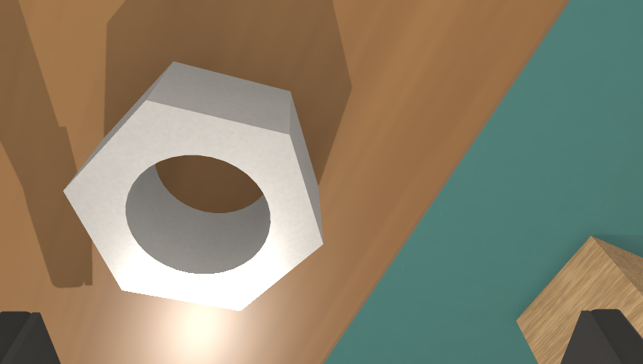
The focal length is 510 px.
The off-center distance of the nut at (182, 234) from the gripper centerline is 1 inch to the left.
